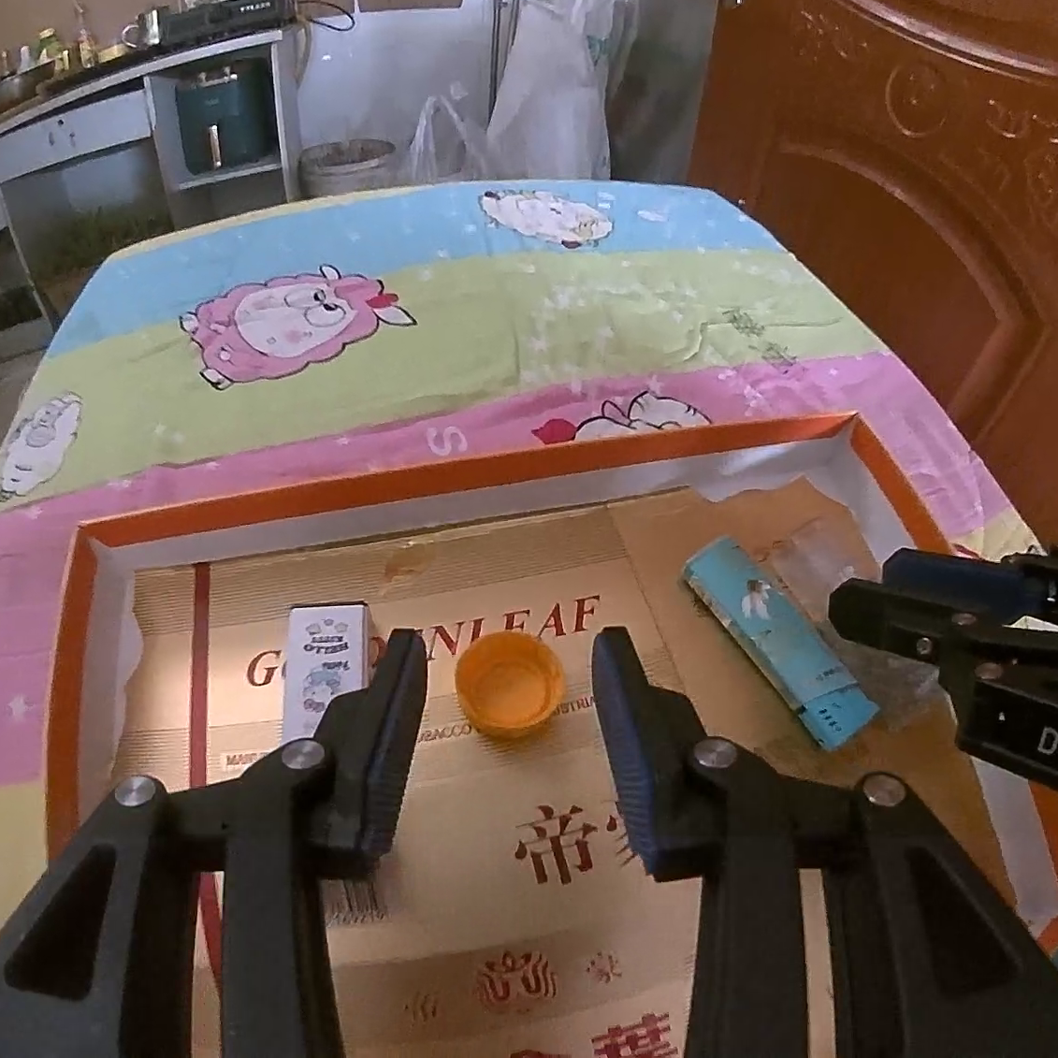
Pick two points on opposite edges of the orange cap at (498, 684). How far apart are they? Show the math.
Physical span: about 3.0 cm
Edge pixels: (456, 684), (563, 684)
Span in pixels = 563 - 456 = 107 px
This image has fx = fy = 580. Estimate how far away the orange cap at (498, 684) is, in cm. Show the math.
Depth = focal length * physical span / span in pixels = 580 * 3.0 / 107 = 16.3 cm
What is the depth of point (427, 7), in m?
1.258
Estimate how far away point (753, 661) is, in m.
0.170
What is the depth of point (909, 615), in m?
0.127
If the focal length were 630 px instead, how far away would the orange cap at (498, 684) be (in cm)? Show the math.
Depth = focal length * physical span / span in pixels = 630 * 3.0 / 107 = 17.7 cm
